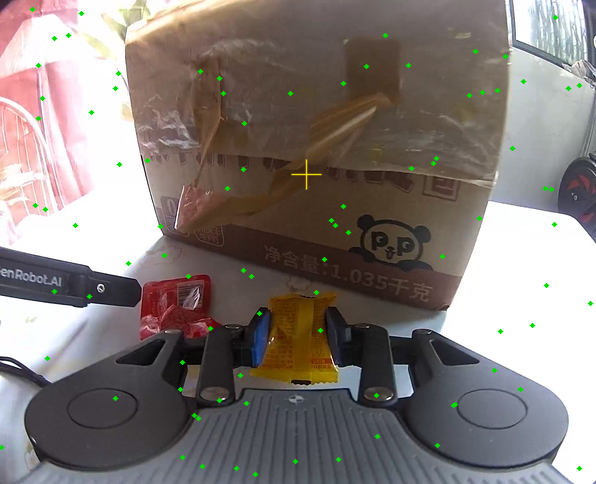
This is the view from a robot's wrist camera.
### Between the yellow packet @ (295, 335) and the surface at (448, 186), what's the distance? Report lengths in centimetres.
11.3

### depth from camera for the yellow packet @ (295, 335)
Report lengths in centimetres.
13.1

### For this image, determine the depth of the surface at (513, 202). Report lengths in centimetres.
127.2

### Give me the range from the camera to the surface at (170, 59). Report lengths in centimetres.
16.0

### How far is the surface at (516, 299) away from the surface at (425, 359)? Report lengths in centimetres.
19.0

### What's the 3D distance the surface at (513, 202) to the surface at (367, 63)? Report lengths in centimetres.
172.2

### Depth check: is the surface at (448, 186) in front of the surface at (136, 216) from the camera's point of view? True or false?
true

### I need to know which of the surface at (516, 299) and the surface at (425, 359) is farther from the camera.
surface at (516, 299)

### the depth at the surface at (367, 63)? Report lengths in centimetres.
11.6

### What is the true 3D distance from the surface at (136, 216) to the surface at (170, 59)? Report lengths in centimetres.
24.6

